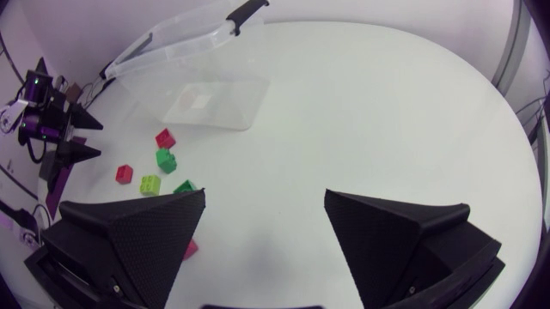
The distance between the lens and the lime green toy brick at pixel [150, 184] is 27.9 cm.
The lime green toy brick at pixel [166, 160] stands 3.1 cm high.
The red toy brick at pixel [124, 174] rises 2.0 cm from the table.
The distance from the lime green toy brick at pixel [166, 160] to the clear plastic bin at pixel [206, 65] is 17.2 cm.
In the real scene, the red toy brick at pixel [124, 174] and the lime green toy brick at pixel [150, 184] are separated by 9.3 cm, point to point.
